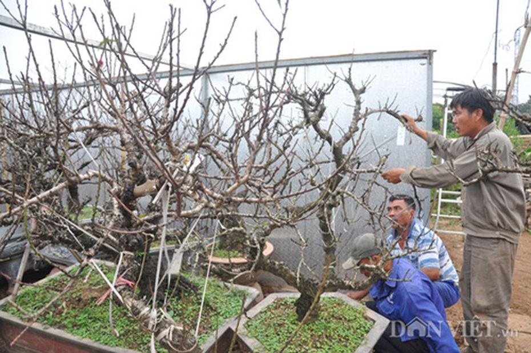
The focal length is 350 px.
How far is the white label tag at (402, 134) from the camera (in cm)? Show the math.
Edges: (402, 126), (399, 145)
Actual size ≈ 23.0 cm
Size in the image = √((402 − 399)² + (145 − 126)²) = 19 px
Distance from the camera = focal length × actual size ÷ size in the image = 350 × 23.0 ÷ 19 = 423.7 cm
